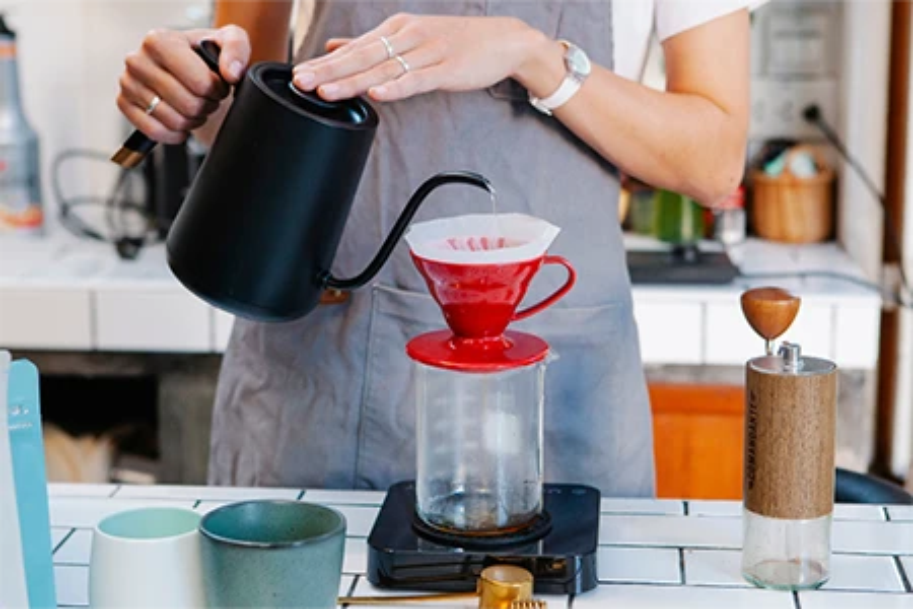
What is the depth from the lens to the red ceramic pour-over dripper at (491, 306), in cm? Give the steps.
Edges: (421, 275), (577, 275)
True size across the line of sight ≈ 10.9 cm
Apparent size = 577 − 421 = 156 px
Focal length ≈ 1920 px
Depth = focal length × true size ÷ apparent size = 1920 × 10.9 ÷ 156 = 134.2 cm
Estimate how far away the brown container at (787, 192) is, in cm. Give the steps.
Edges: (797, 144), (797, 244)
True size across the line of sight ≈ 14.9 cm
Apparent size = 244 − 144 = 100 px
Depth = focal length × true size ÷ apparent size = 1920 × 14.9 ÷ 100 = 286.1 cm
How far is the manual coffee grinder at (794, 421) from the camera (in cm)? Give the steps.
Edges: (788, 291), (790, 590)
True size across the line of sight ≈ 20.4 cm
Apparent size = √((790 − 788)² + (590 − 291)²) = 299 px
Depth = focal length × true size ÷ apparent size = 1920 × 20.4 ÷ 299 = 131.0 cm
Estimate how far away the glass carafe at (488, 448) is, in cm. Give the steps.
Edges: (479, 372), (479, 534)
True size across the line of sight ≈ 12.2 cm
Apparent size = 534 − 372 = 162 px
Depth = focal length × true size ÷ apparent size = 1920 × 12.2 ÷ 162 = 144.6 cm
